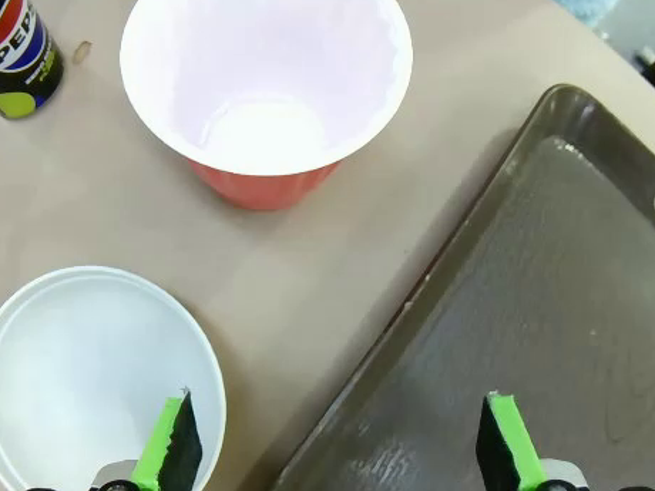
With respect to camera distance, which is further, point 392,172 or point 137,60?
point 392,172

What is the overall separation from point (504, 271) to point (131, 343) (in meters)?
0.193

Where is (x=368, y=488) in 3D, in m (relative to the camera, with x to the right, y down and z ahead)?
(0.020, 0.118, 0.230)

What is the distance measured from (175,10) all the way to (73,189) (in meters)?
0.121

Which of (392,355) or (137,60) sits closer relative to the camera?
(137,60)

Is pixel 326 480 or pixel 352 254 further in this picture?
pixel 352 254

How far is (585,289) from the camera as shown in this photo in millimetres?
266

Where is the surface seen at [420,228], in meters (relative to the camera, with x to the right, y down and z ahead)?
(0.048, -0.009, 0.262)

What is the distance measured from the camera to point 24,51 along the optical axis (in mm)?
207

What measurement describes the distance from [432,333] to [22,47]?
0.804 feet

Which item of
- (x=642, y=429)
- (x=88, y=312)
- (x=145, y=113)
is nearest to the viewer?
(x=145, y=113)

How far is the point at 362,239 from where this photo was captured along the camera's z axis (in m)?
0.257

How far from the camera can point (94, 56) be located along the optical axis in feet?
0.863

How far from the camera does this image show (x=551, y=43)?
0.298 metres

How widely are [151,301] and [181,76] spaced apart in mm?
94

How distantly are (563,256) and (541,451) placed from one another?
0.354 feet

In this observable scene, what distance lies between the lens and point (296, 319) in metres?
0.246

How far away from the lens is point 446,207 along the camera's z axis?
26.6 cm

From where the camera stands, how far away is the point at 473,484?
0.775 feet

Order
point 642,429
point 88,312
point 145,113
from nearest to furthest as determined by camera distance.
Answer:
point 145,113, point 88,312, point 642,429

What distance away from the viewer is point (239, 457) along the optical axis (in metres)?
0.229

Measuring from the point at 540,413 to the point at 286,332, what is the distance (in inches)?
5.53

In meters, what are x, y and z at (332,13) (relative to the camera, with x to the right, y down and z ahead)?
(0.002, -0.090, 0.186)
